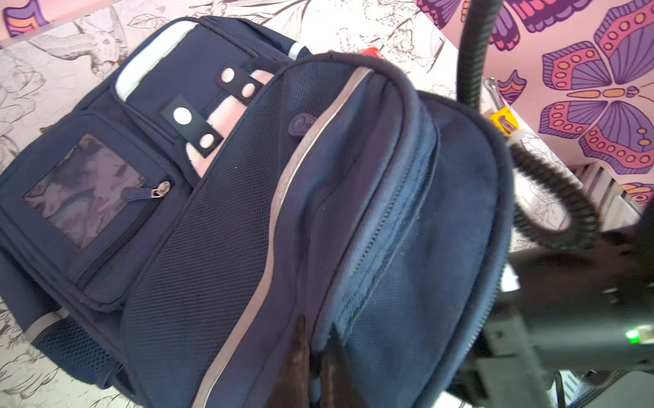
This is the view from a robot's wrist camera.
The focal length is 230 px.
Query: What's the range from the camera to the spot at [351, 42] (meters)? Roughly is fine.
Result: Around 0.41 meters
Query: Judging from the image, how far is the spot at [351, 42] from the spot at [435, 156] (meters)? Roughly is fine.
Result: Around 0.41 meters
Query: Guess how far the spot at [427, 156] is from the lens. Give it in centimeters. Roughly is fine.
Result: Around 8 centimeters
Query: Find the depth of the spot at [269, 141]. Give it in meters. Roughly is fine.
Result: Around 0.16 meters
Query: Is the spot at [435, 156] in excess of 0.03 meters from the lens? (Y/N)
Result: Y
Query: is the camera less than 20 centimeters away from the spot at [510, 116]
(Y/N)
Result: N
